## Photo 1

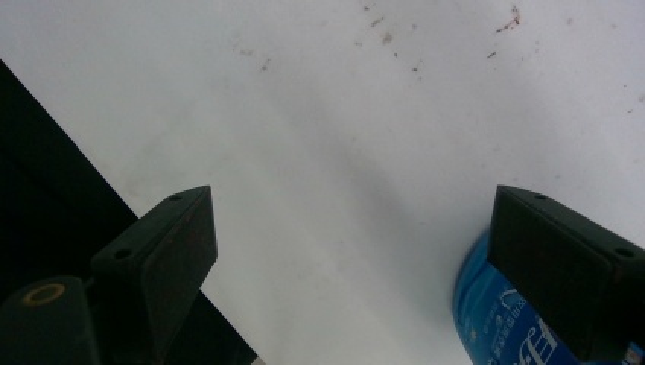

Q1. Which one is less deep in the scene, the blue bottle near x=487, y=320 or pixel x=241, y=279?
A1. blue bottle near x=487, y=320

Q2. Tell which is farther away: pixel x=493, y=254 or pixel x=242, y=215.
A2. pixel x=242, y=215

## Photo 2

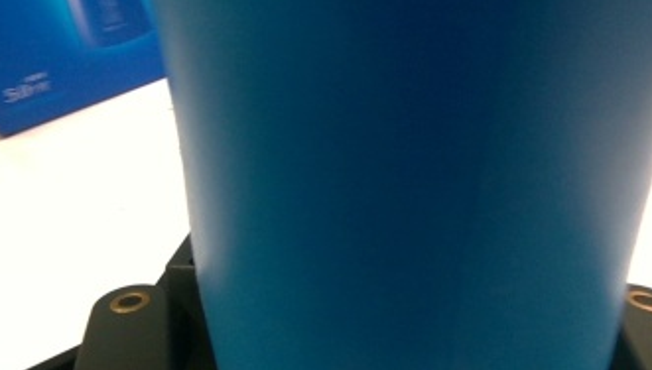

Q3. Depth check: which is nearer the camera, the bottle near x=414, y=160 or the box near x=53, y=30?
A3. bottle

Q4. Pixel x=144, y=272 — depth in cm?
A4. 21.1

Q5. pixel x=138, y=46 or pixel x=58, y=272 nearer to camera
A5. pixel x=58, y=272

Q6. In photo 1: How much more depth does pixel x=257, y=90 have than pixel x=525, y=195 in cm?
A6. 10.0

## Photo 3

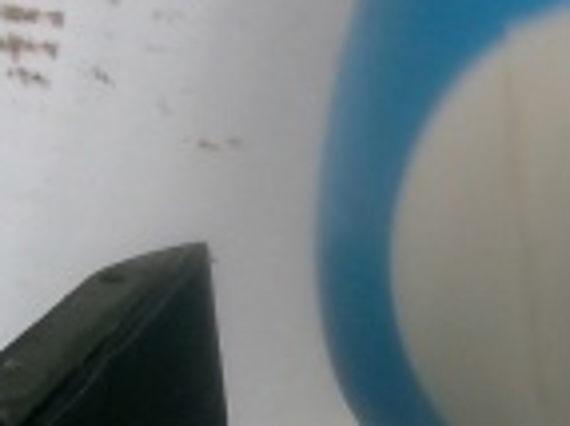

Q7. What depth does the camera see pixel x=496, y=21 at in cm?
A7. 5.9

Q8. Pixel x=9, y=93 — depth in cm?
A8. 34.7

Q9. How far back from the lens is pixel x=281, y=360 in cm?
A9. 34.3

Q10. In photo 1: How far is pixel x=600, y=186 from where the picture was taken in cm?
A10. 19.3

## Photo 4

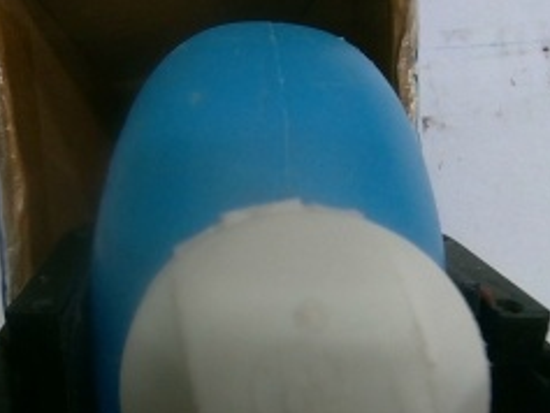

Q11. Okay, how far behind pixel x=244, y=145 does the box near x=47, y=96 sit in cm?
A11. 7.4

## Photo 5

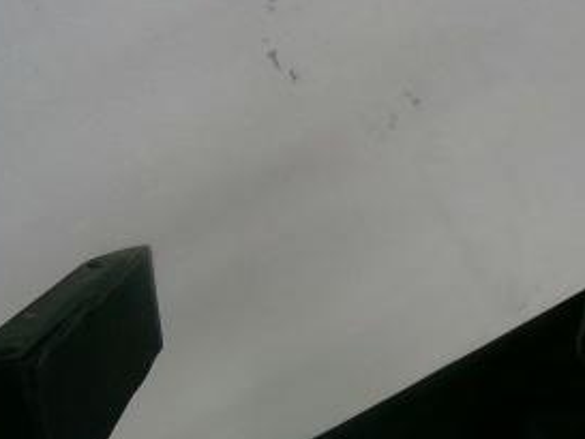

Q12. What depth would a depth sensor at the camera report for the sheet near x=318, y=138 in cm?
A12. 19.8

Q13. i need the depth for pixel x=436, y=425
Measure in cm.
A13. 33.9

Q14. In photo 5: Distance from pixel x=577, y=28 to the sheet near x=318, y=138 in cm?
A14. 12.4

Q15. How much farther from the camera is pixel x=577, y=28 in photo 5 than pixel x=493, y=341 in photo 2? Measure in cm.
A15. 15.1

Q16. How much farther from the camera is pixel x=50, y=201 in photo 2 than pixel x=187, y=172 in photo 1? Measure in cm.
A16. 6.8

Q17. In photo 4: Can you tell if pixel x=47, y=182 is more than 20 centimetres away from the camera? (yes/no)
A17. No.

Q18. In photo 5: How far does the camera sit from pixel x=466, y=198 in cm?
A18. 20.8

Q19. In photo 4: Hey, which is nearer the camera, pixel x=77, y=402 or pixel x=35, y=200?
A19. pixel x=77, y=402

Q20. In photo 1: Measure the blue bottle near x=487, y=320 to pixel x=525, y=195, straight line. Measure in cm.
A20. 10.7

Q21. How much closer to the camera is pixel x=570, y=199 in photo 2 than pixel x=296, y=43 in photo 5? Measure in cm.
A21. 14.9

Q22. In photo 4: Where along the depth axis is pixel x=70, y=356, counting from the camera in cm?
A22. 6.9

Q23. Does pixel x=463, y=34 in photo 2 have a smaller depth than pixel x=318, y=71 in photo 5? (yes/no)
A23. Yes.

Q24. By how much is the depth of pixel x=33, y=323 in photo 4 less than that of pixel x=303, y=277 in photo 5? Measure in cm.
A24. 14.3

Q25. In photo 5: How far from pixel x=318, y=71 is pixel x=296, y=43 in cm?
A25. 1.4

